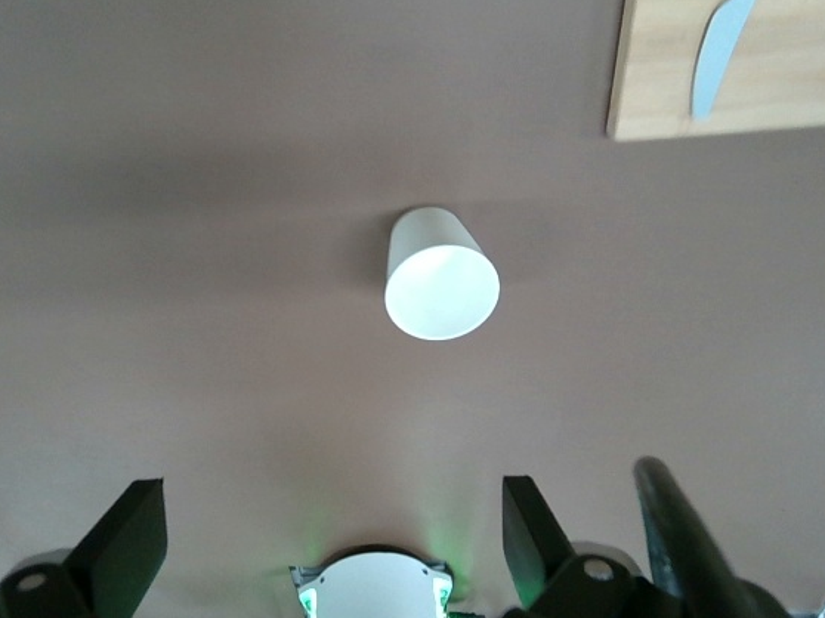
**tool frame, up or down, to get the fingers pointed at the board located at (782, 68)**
up

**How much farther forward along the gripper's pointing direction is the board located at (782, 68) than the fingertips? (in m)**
0.236 metres

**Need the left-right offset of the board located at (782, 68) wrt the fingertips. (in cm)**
right by 29.0 centimetres

